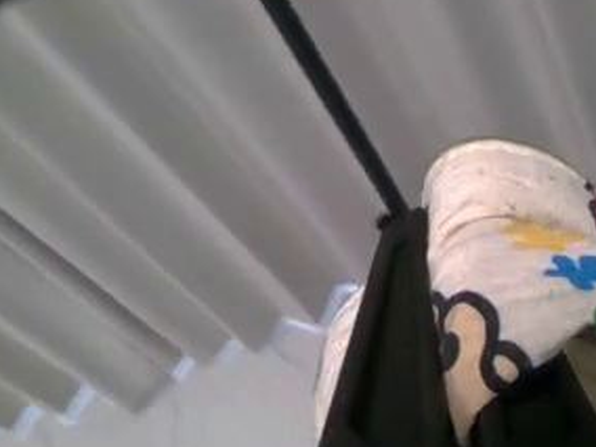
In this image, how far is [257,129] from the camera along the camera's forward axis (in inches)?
55.16

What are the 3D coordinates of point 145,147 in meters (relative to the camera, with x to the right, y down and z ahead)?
(-0.293, -0.147, 1.393)

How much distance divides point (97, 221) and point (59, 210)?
0.078 metres

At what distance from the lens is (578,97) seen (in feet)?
4.212

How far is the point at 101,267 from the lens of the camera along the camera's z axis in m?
1.620

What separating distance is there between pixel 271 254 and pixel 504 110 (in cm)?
62.5

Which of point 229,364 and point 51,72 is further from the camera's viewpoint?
point 229,364

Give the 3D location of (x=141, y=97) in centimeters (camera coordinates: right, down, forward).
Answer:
(-28.8, -23.5, 133.7)

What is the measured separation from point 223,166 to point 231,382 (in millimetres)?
597

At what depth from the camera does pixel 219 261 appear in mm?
1630

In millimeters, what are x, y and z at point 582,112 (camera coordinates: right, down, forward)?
(563, -220, 1302)

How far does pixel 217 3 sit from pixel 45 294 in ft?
2.809

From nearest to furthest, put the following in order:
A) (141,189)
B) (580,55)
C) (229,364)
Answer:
(580,55), (141,189), (229,364)

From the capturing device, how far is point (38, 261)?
5.275 ft

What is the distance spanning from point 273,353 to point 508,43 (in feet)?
3.110

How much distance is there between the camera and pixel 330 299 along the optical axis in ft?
5.640

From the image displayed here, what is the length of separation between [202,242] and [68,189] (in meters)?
0.303

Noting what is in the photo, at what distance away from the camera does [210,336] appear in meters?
1.789

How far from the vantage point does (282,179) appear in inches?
58.62

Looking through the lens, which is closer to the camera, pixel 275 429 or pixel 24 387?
pixel 275 429

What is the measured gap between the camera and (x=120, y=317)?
1.741 metres

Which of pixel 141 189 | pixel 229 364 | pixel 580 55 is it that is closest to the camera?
pixel 580 55

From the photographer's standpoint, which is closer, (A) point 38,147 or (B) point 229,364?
(A) point 38,147
